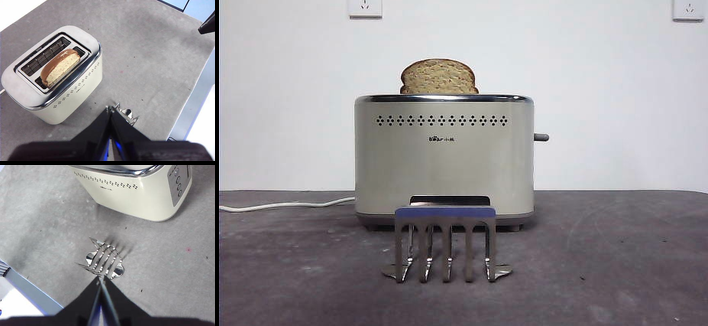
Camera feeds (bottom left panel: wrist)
**Depth reading at the rack at <104, 259>? (in cm)**
46.8

**what is distance of point <25, 243> to the camera
(in cm)**
61.0

**Order point <113, 221> and point <197, 212> by distance to the camera: which is closest?**
point <197, 212>

**Distance of point <123, 311> from the lens? (in cm)**
8.3

**Point <121, 264> is how far from the camera? (in cm)**
44.5

**Estimate how far from the lens point <18, 221> is. (in cm)**
66.7

**Based on this photo, what's the distance between the rack at <104, 259> and point <25, 243>? (in cm)**
30.5

